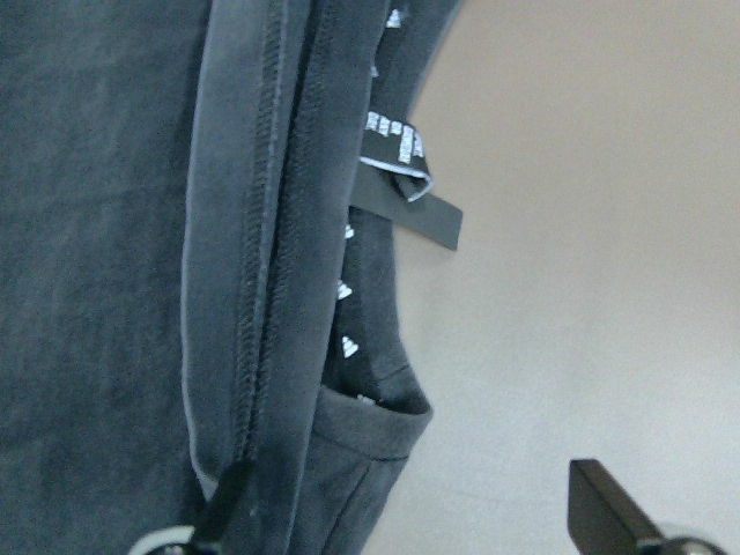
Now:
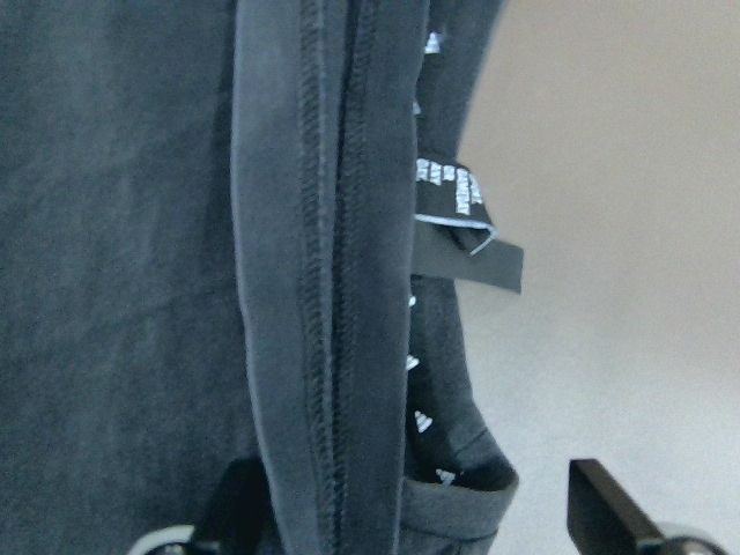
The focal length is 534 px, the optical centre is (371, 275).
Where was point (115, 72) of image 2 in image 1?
out of view
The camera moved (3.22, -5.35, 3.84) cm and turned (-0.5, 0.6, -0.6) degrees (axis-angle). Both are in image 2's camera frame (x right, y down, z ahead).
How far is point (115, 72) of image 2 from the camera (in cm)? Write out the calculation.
Match in image 1: out of view, so can't triangulate
Depth ≈ 16.2 cm
